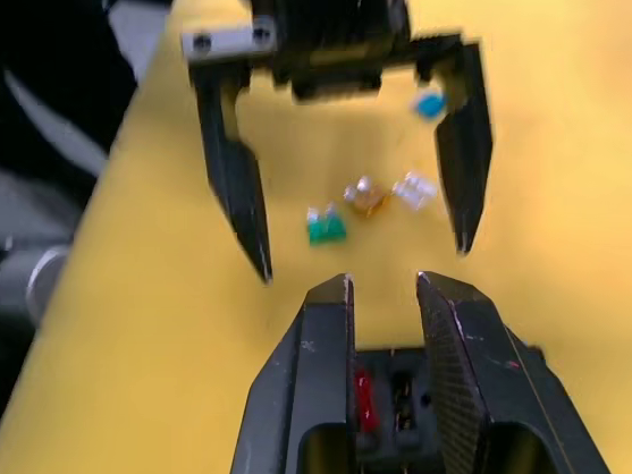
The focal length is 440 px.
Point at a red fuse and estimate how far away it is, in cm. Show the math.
Location: (364, 400)
Edge pixels: (360, 369), (371, 432)
Size in the image = sqrt((371 - 360)**2 + (432 - 369)**2) = 64 px
Physical size ~ 2.1 cm
Depth = focal length * physical size / size in the image = 440 * 2.1 / 64 = 14.4 cm
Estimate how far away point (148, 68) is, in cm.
26.8
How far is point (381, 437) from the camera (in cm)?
14.5
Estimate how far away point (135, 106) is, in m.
0.25
